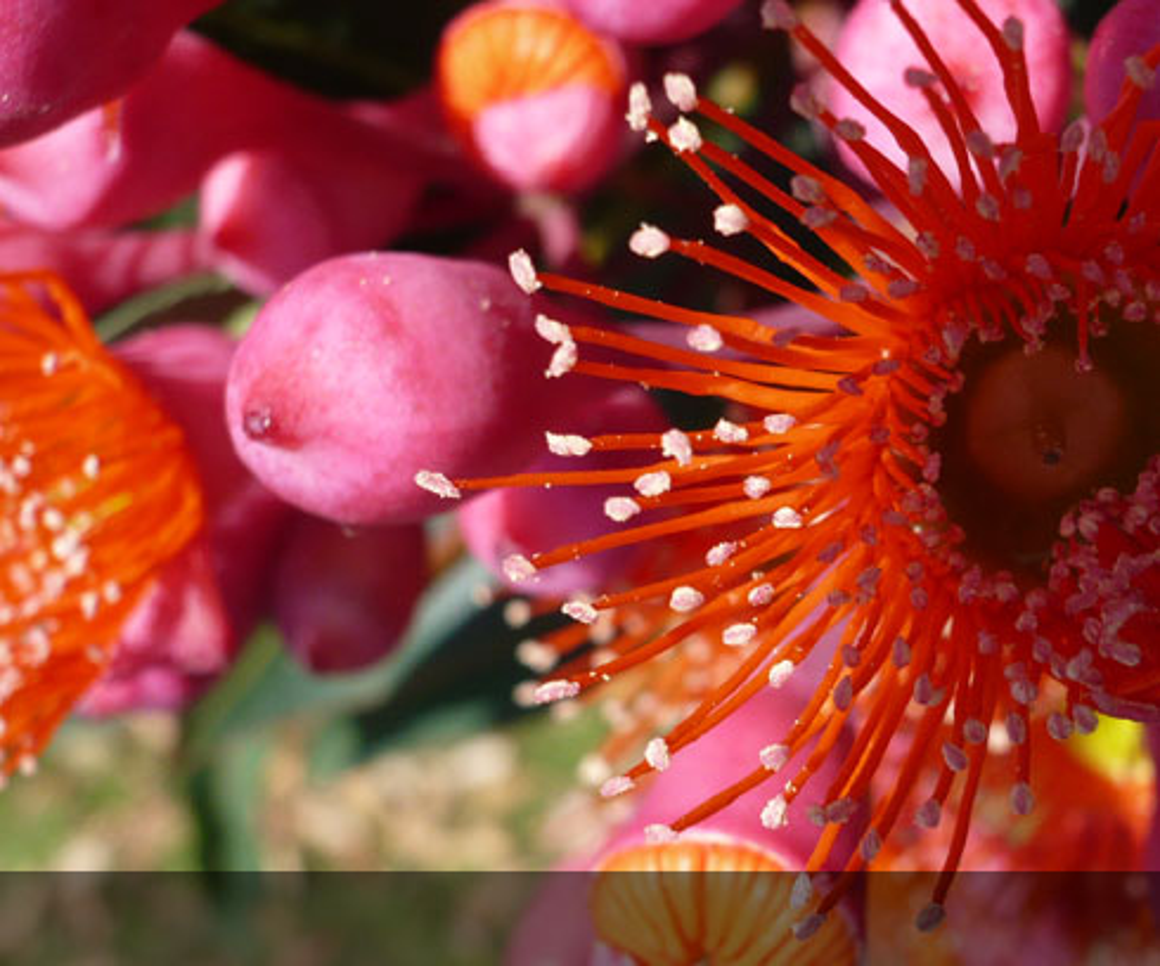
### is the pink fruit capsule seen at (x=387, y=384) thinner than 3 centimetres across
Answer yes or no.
yes

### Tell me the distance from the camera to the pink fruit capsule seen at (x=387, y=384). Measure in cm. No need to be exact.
about 13 centimetres

